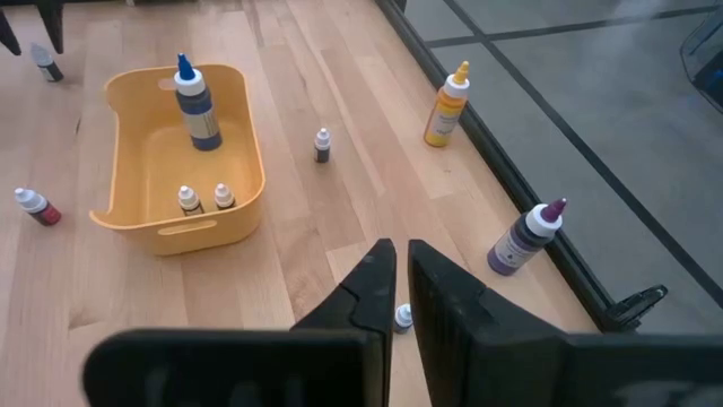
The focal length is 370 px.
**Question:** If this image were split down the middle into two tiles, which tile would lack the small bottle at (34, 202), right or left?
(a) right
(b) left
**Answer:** a

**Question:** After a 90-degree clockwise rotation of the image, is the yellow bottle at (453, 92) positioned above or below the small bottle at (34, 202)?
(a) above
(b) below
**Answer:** b

